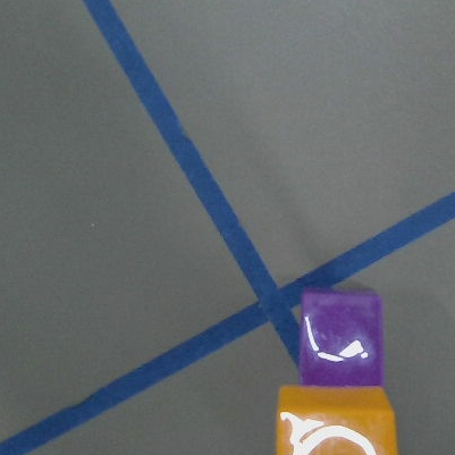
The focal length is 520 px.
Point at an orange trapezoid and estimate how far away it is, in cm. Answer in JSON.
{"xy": [335, 446], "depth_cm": 14.1}
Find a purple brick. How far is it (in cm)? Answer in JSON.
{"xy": [343, 336], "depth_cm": 19.5}
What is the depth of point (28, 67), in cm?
22.7
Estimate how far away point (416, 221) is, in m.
0.219
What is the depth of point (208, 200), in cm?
22.4
